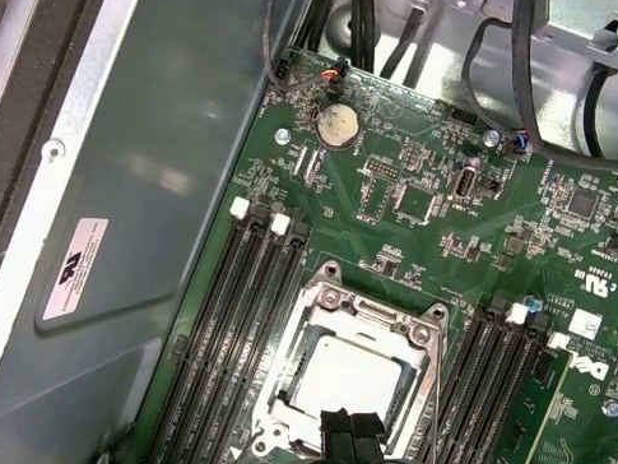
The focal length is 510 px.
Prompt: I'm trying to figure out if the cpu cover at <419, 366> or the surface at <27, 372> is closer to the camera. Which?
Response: The surface at <27, 372>.

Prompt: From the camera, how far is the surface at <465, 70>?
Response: Approximately 25.0 centimeters.

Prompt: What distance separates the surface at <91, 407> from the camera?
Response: Approximately 20.3 centimeters.

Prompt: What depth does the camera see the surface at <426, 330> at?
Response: Approximately 23.6 centimeters.

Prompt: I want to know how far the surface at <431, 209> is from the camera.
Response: Approximately 24.3 centimeters.

